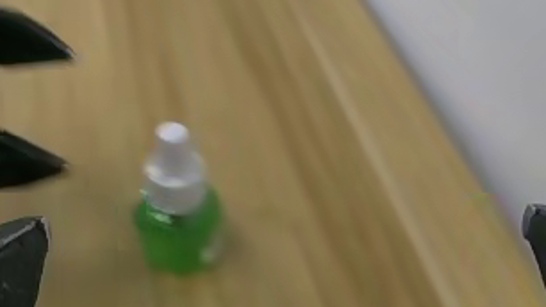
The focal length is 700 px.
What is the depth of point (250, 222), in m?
0.37
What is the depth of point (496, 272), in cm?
34.5
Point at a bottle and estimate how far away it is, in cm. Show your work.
Location: (179, 209)
Edge pixels: (141, 199), (216, 199)
Size in pixels = 216 - 141 = 75 px
Real size ≈ 3.6 cm
Depth = focal length * real size / size in pixels = 700 * 3.6 / 75 = 33.6 cm
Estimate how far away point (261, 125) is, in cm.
41.7
